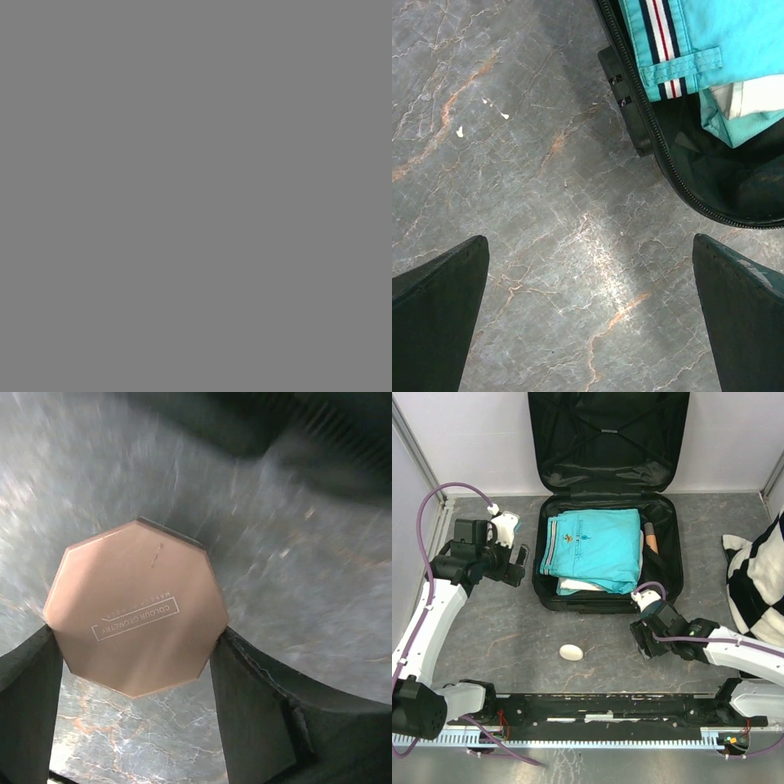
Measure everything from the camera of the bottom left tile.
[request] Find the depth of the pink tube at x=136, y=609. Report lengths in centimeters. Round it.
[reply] 13 cm
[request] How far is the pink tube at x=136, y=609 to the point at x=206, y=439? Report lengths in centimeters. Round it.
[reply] 10 cm
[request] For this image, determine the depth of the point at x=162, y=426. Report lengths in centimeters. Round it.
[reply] 17 cm
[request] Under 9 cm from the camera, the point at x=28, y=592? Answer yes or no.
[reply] no
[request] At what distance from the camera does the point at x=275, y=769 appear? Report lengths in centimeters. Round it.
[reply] 8 cm
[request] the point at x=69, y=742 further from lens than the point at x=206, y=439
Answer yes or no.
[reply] yes
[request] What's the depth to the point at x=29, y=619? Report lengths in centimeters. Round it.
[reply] 19 cm
